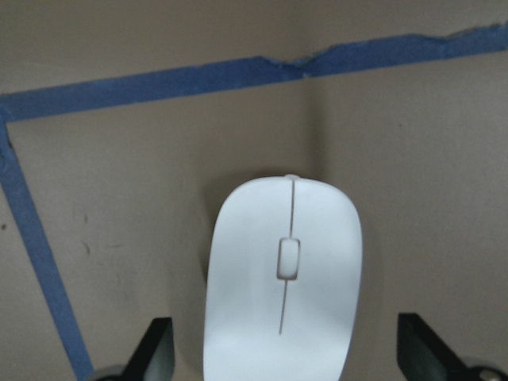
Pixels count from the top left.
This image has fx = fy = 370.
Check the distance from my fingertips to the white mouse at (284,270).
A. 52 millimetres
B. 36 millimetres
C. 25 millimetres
B. 36 millimetres

